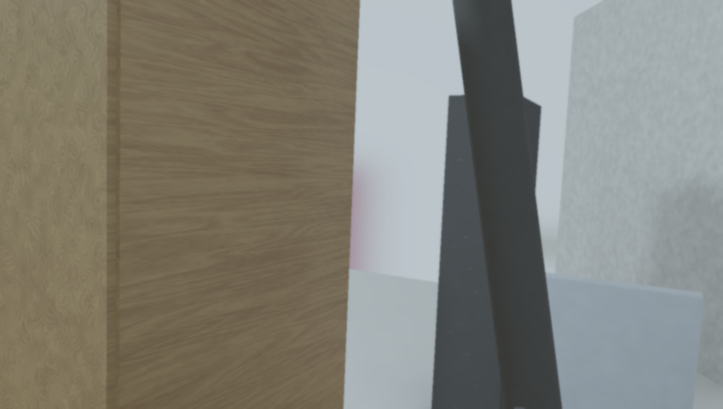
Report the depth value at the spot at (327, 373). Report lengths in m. 0.582 m
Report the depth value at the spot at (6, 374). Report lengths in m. 0.411 m
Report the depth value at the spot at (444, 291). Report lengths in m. 2.403 m
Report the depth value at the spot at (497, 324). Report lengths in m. 0.494 m
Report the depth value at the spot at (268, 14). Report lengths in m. 0.455 m
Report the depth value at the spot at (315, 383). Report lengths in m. 0.562 m
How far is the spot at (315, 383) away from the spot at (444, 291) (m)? 1.896 m
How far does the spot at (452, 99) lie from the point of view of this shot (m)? 2.337 m
